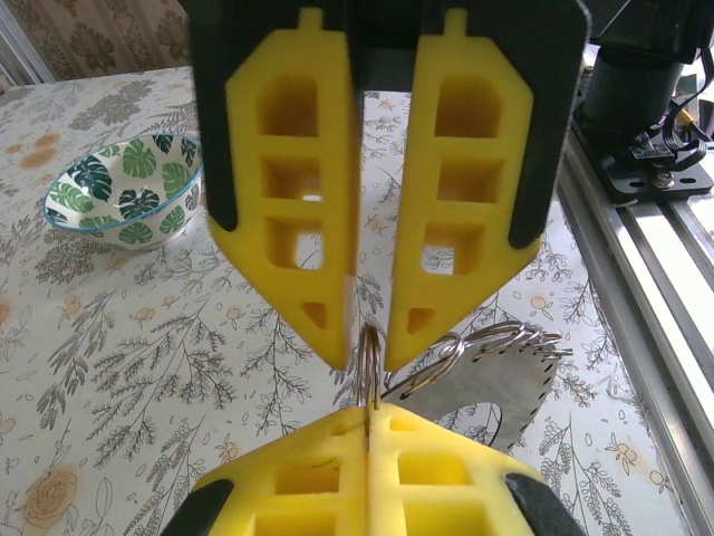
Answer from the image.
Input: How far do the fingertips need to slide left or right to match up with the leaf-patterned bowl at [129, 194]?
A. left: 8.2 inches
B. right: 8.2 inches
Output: A.
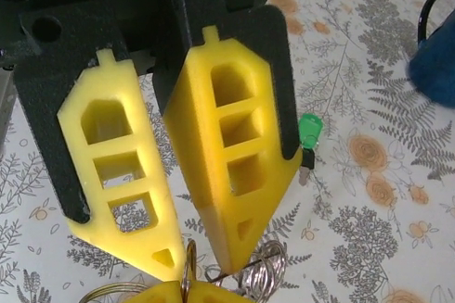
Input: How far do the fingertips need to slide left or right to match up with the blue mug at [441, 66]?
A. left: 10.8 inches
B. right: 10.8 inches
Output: B.
